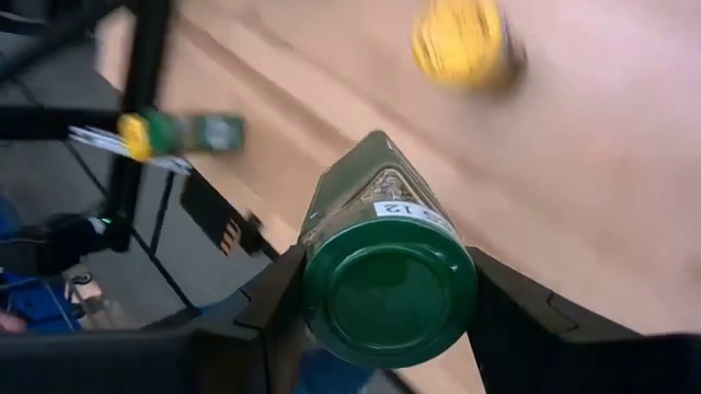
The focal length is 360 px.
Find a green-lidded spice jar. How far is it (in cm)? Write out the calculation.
Pixel: (159, 135)
Edges: (123, 138), (243, 124)
Size in pixels = sqrt((243 - 123)^2 + (138 - 124)^2) = 121 px
Actual size ≈ 13.6 cm
Distance = focal length * actual size / size in pixels = 360 * 13.6 / 121 = 40.5 cm
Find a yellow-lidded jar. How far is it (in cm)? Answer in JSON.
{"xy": [468, 54], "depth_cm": 19.2}
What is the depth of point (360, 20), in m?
0.339
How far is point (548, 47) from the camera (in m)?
0.260
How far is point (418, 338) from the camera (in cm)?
8.8
